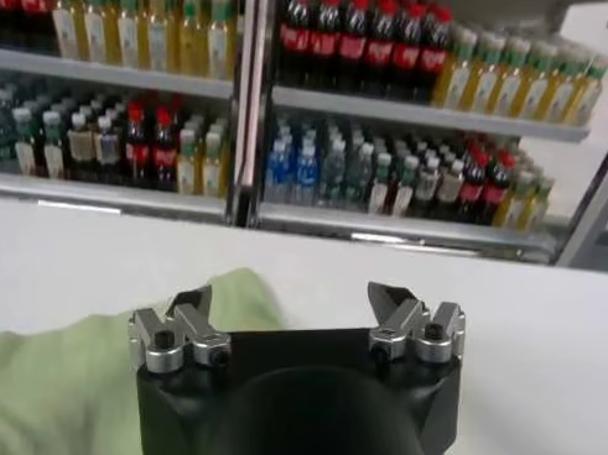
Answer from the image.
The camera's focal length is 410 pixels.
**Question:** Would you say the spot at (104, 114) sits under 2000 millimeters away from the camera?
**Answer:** Yes.

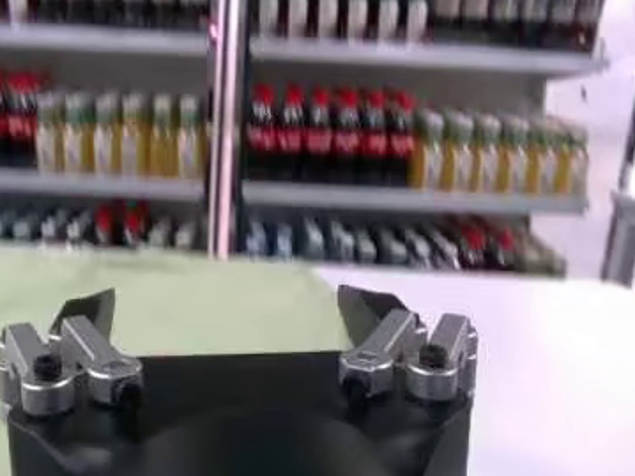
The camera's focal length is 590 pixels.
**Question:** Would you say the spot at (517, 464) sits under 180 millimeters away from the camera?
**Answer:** No.

